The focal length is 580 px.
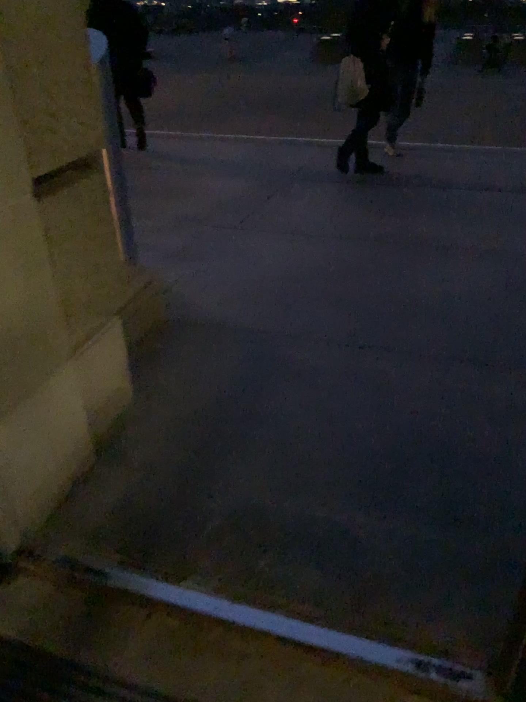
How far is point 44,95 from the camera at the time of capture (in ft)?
5.02

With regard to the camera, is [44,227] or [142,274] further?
[142,274]

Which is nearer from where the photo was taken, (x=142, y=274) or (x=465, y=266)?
(x=142, y=274)

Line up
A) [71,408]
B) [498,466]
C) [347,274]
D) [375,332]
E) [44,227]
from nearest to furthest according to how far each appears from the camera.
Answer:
1. [44,227]
2. [71,408]
3. [498,466]
4. [375,332]
5. [347,274]

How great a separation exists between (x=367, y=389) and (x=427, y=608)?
104 centimetres

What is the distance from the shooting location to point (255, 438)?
2.17 metres

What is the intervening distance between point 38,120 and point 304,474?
1345 millimetres

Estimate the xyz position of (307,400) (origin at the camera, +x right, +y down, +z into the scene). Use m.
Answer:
(0.18, 0.23, 2.37)

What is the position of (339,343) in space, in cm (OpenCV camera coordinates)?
(37, 0, 277)

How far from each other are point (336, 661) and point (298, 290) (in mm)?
2129

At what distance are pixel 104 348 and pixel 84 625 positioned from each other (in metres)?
0.88

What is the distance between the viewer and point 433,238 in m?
3.93

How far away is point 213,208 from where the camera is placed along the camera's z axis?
464cm

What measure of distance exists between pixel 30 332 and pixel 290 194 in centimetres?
362

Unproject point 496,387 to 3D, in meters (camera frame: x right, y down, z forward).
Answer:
(0.97, 0.18, 2.41)

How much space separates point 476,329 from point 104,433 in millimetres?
1827

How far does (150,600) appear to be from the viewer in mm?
1612

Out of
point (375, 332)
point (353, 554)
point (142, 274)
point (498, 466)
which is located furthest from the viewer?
point (375, 332)

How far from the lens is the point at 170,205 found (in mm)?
4730

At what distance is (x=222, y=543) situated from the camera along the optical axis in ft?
5.71

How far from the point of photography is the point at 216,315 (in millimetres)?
3053

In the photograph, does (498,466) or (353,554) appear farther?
(498,466)

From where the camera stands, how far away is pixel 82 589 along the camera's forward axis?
5.43 ft
